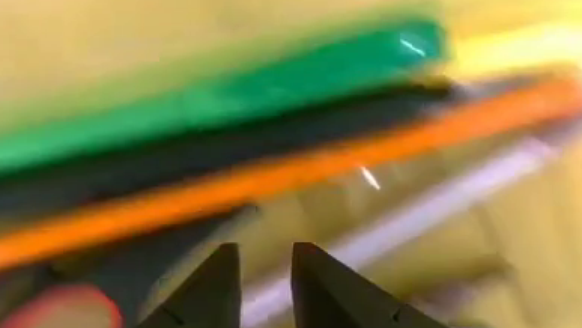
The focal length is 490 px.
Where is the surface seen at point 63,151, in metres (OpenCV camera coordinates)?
(-0.058, -0.003, 0.119)

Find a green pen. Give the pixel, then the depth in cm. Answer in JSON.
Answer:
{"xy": [188, 98], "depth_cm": 11.9}

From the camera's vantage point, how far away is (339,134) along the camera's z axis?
122 mm

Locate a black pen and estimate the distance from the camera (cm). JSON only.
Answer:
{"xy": [158, 149], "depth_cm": 12.0}

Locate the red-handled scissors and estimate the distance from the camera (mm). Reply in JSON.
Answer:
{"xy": [53, 324], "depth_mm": 122}

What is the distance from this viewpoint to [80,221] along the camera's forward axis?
0.118m

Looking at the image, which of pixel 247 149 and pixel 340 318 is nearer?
pixel 340 318

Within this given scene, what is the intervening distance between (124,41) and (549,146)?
12.0 centimetres

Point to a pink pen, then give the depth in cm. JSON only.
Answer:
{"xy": [427, 211], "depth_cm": 13.4}

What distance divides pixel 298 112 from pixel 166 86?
0.135 ft

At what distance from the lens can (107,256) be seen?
12.3cm

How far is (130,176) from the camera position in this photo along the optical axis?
0.120m

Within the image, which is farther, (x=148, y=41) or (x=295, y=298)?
(x=148, y=41)

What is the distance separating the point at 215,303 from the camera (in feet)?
0.238

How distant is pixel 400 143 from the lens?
12.5 centimetres

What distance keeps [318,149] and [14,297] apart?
0.295 ft

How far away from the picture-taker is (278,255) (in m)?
0.133

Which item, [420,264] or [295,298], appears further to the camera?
[420,264]

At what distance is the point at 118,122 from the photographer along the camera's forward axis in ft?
0.395

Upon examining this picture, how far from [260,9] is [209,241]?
0.067 m

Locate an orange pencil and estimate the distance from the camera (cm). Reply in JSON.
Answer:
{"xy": [262, 179], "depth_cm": 11.9}

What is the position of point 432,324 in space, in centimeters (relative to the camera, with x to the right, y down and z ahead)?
(2.0, 2.3, 7.1)
